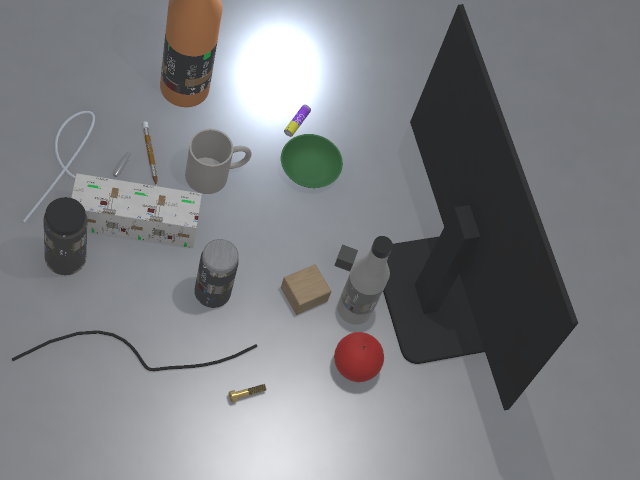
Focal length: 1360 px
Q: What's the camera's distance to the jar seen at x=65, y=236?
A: about 209 cm
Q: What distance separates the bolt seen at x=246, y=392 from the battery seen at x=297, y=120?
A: about 52 cm
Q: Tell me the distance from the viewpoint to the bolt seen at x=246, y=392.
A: about 215 cm
